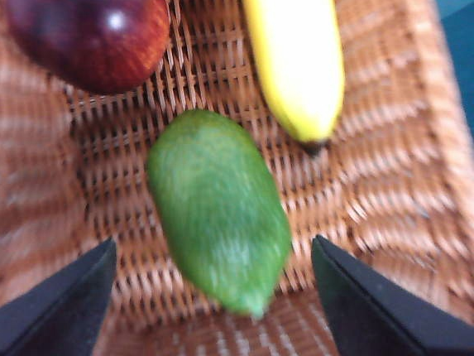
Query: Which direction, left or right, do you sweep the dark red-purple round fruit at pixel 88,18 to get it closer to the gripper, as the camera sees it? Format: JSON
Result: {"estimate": "right"}
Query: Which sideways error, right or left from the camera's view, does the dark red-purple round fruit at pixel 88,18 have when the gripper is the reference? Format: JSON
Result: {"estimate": "left"}
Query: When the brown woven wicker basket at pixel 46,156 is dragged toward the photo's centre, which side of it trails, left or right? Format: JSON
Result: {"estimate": "left"}
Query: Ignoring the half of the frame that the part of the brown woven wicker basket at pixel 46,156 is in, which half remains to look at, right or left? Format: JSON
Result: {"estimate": "right"}
